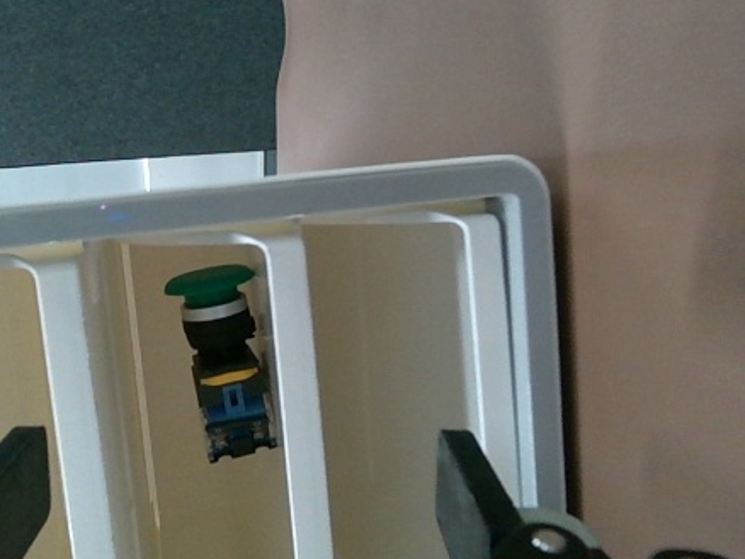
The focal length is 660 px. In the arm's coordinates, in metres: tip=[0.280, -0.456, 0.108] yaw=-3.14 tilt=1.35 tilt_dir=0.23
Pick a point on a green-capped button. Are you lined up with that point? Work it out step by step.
Green-capped button: pixel (204, 286)
Where the gripper would land, going straight down: (637, 398)
Offset right in the picture ≈ -0.114 m
Offset up in the picture ≈ 0.000 m
Picture right, in the arm's axes = (cos(yaw), sin(yaw)) = (cos(-3.14), sin(-3.14)) = (-1.000, -0.002)
Picture up, in the arm's axes = (-sin(yaw), cos(yaw)) = (0.002, -1.000)
Move = offset right * picture right + offset up * picture up = -0.114 * (-1.000, -0.002) + 0.000 * (0.002, -1.000) = (0.114, 0.000) m
Target = tip + move = (0.280, -0.456) + (0.114, 0.000) = (0.394, -0.456) m
Distance to move = sqrt(0.114^2 + 0.000^2) = 0.114 m
Lined up (within 0.02 m)? 0.114 >= 0.02, so no
